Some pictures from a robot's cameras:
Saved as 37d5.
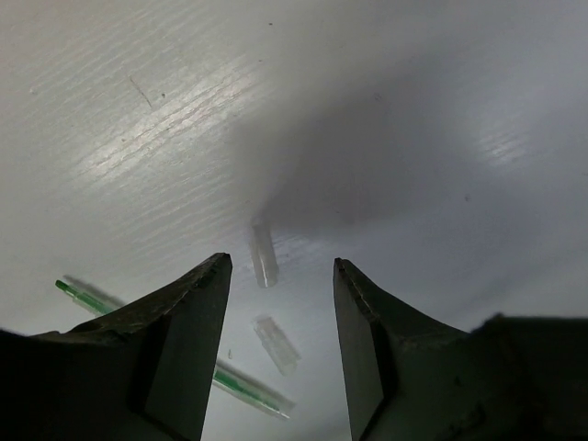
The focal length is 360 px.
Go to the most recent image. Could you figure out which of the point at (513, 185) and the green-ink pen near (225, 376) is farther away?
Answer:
The green-ink pen near (225, 376)
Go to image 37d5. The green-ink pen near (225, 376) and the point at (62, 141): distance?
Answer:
144 millimetres
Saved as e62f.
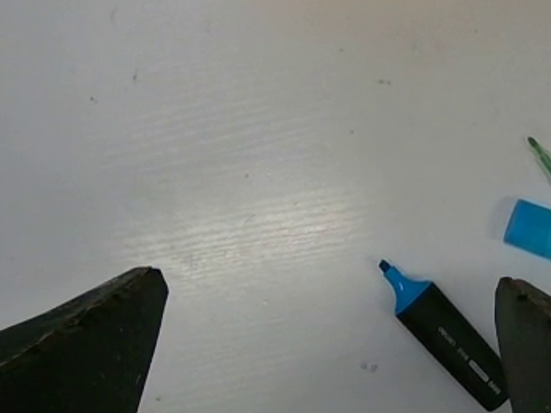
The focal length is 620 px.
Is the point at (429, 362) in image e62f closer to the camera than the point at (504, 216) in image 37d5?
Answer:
No
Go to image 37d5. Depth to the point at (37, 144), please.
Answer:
154 millimetres
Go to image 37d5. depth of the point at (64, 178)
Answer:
160 millimetres
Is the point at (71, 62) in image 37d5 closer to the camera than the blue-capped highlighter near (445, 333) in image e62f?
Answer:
Yes
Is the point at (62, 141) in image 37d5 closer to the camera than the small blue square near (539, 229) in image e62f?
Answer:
Yes
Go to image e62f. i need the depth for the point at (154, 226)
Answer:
356 millimetres
